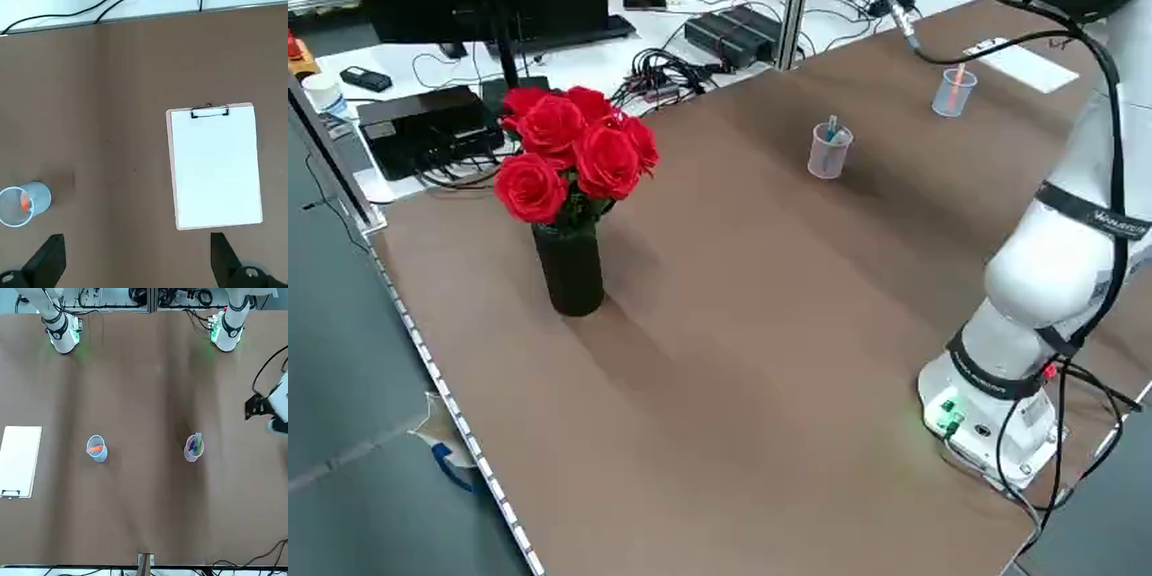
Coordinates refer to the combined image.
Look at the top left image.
From the image, the width of the white clipboard @ column 216, row 173 is estimated at 222 mm.
The camera sees the blue cup @ column 43, row 196 at a depth of 602 mm.
The white clipboard @ column 216, row 173 is at a depth of 631 mm.
